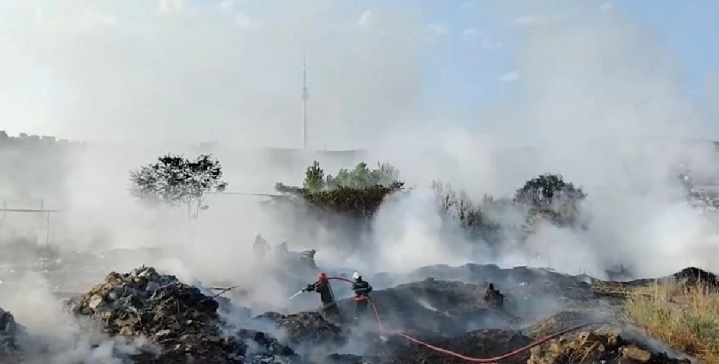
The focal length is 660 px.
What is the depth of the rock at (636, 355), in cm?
843.0
